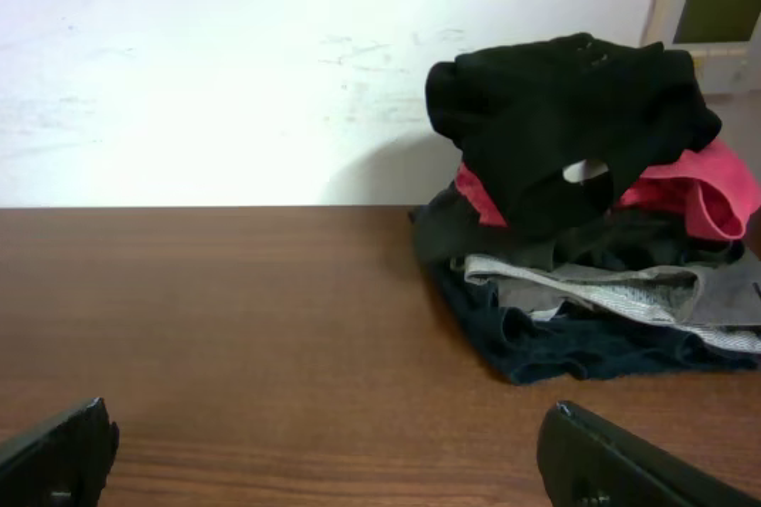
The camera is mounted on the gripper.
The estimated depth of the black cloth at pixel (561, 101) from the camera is 327mm.
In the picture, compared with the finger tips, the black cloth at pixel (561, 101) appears higher.
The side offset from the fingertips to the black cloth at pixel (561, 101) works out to 167mm right.
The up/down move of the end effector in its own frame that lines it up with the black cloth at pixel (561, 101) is 34mm up.
